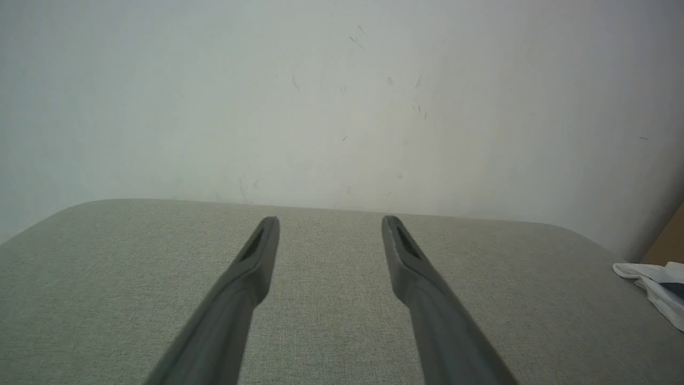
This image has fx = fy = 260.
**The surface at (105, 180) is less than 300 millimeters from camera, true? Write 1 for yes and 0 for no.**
0

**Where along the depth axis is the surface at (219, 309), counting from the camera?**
It's about 65 millimeters away.

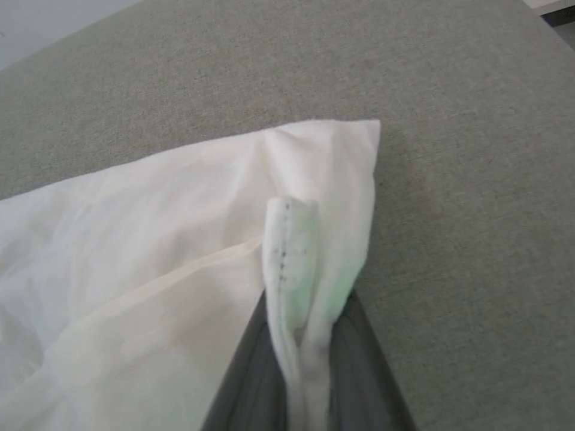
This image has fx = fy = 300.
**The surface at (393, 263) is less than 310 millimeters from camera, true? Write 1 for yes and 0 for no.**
1

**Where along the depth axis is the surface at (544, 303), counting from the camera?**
It's about 119 millimeters away.

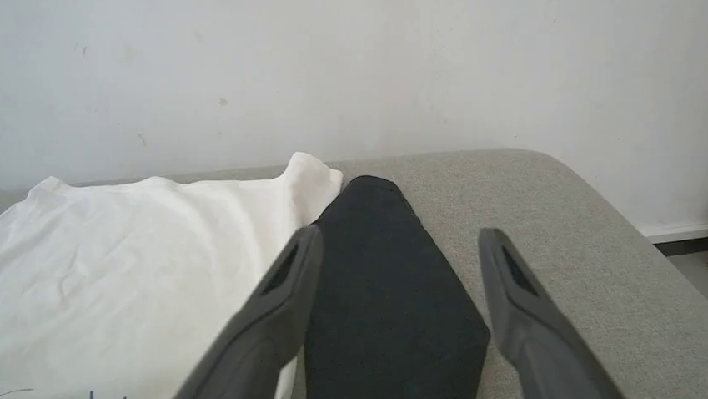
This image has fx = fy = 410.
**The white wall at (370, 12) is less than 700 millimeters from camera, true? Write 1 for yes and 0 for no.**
1

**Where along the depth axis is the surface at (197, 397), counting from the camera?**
It's about 67 millimeters away.

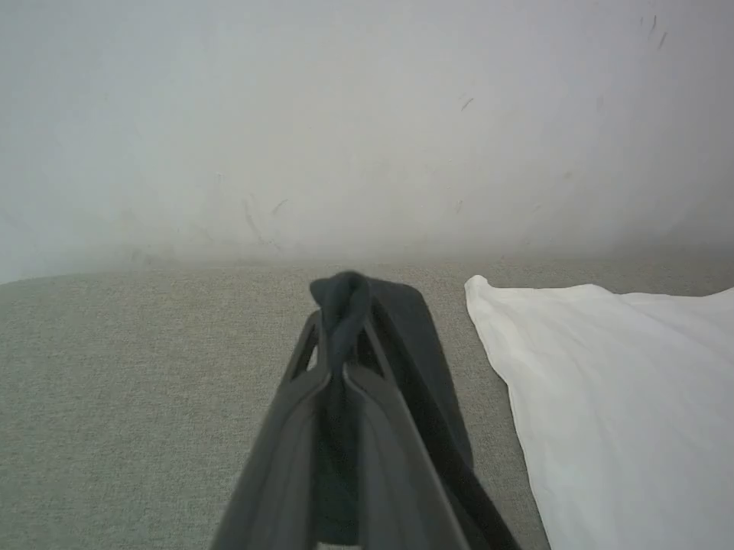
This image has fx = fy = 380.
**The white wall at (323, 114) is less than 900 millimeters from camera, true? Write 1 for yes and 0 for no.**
1

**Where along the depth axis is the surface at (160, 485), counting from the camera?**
It's about 230 millimeters away.

